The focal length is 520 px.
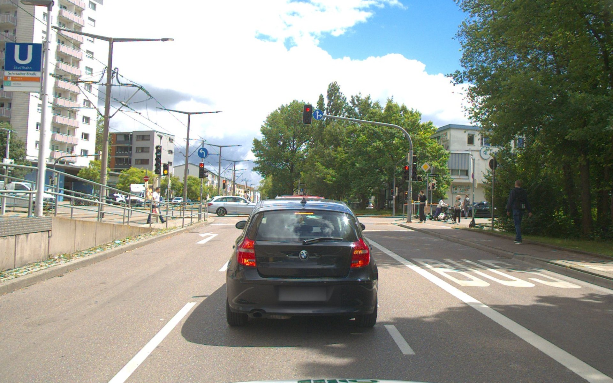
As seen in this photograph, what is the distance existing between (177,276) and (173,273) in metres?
0.38

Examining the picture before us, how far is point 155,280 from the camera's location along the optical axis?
8.87 metres

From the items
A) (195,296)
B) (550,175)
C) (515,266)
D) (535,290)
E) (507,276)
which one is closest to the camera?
(195,296)

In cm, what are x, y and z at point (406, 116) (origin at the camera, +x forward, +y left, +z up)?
(6053, -1114, 809)

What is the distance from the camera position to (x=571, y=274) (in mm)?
10466

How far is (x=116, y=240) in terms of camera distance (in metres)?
13.7

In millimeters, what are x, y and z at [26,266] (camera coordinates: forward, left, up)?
(9063, 5015, -1304)

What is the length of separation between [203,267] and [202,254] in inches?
84.0

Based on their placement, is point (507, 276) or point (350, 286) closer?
point (350, 286)

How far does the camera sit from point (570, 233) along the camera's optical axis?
19991 mm

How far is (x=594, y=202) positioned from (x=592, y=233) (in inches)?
202

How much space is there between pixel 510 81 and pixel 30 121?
81.1 metres

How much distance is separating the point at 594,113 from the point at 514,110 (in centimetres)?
212

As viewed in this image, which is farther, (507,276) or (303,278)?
(507,276)

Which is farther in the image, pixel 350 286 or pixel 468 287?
pixel 468 287

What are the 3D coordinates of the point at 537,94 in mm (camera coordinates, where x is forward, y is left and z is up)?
(14737, -6454, 2545)

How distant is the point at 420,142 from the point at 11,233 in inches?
2035

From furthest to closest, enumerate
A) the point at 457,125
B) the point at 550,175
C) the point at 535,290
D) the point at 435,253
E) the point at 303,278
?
the point at 457,125 > the point at 550,175 > the point at 435,253 > the point at 535,290 > the point at 303,278

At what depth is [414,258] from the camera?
41.9ft

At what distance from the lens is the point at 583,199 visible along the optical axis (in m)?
19.5

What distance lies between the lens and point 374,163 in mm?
58236

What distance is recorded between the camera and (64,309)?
260 inches

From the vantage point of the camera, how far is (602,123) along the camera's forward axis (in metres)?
13.1
